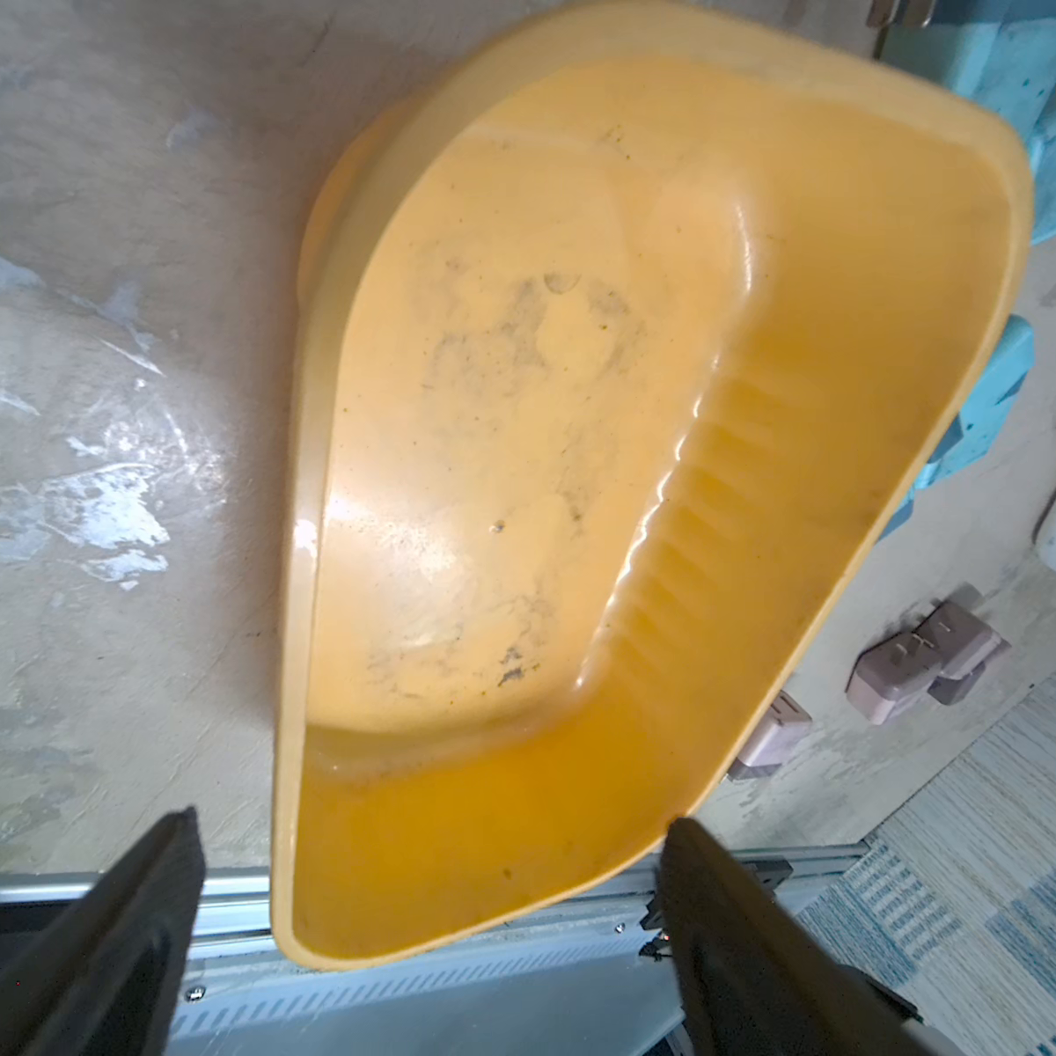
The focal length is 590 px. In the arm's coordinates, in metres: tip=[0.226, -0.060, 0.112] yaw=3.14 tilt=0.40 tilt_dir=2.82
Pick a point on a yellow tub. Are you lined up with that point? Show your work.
Yellow tub: at (660, 261)
Going straight down, the gripper lands at: (315, 514)
Gap right in the image ≈ 0.104 m
Gap up in the image ≈ 0.058 m
Image right, in the arm's axes = (cos(yaw), sin(yaw)) = (cos(3.14), sin(3.14)) = (-1.000, 0.002)
Image up, in the arm's axes = (-sin(yaw), cos(yaw)) = (-0.002, -1.000)
Move = gap right × image right + gap up × image up = 0.104 × (-1.000, 0.002) + 0.058 × (-0.002, -1.000) = (-0.104, -0.058) m
New position = tip + move = (0.226, -0.060) + (-0.104, -0.058) = (0.122, -0.118) m
Length of the move = √((-0.104)² + (-0.058)²) = 0.119 m
Lined up (within 0.02 m)? 0.119 ≥ 0.02, so no
